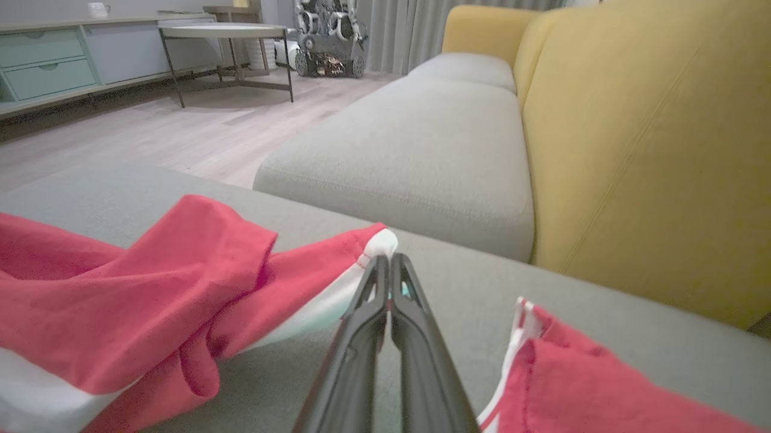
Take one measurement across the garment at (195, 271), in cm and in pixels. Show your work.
Real size ≈ 10.6 cm
Opposite edges: (194, 196), (199, 403)
Apparent size = √((199 − 194)² + (403 − 196)²) = 207 px
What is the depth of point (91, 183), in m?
0.429
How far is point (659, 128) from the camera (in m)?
0.312
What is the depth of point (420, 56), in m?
3.178
